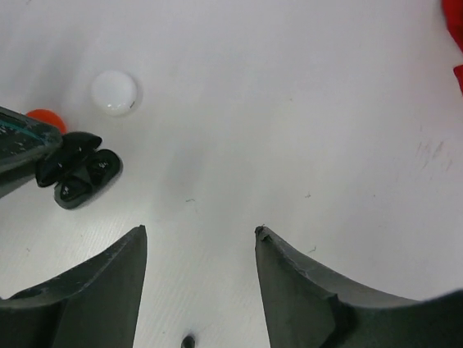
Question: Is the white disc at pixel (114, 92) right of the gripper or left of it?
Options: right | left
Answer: left

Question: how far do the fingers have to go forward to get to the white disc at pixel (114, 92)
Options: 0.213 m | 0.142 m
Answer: 0.213 m

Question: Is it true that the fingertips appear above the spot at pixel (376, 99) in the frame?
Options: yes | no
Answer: no

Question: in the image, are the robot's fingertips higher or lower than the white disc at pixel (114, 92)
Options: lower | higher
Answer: lower

